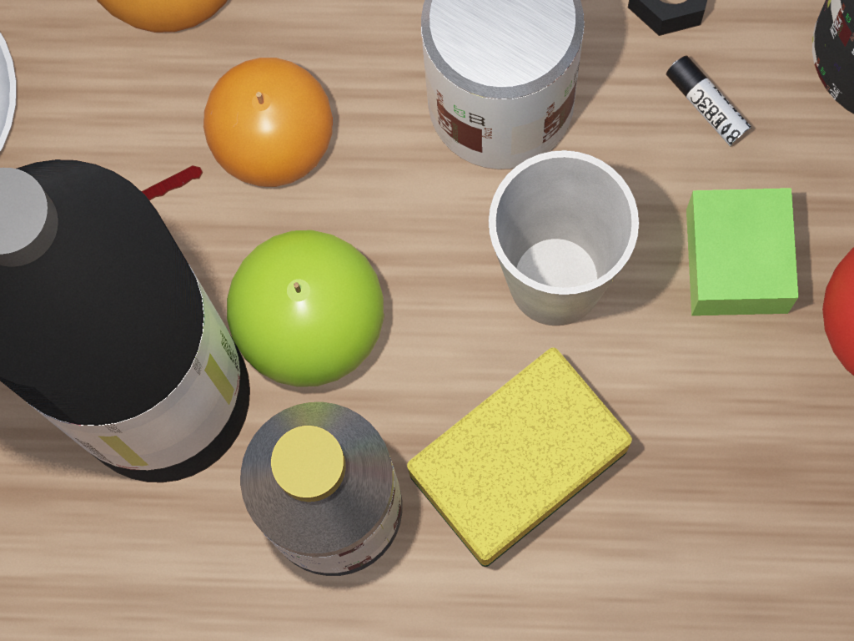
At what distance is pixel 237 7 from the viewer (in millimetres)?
973

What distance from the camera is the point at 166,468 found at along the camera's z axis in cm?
88.1

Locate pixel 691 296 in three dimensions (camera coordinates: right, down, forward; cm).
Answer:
(13.0, -1.2, 92.4)

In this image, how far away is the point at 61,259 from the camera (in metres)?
0.65

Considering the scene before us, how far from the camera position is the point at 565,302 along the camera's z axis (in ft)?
2.79

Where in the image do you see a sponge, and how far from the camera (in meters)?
[519,456], 0.880 meters

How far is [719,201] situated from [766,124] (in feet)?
0.22

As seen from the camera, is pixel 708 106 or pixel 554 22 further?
pixel 708 106

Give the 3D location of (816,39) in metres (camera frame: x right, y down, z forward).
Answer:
(0.194, -0.140, 0.937)

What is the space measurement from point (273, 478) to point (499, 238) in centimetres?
15.2

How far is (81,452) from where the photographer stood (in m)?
0.92

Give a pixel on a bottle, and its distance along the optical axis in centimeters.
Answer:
(113, 325), 67.9 centimeters

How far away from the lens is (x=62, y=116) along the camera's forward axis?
96.3cm

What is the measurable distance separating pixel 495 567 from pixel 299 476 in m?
0.16

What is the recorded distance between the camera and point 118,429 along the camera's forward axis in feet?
2.55

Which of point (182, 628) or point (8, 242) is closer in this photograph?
point (8, 242)

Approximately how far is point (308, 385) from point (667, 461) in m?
0.18

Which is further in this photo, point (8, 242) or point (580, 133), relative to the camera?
point (580, 133)

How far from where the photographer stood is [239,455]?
3.013 ft
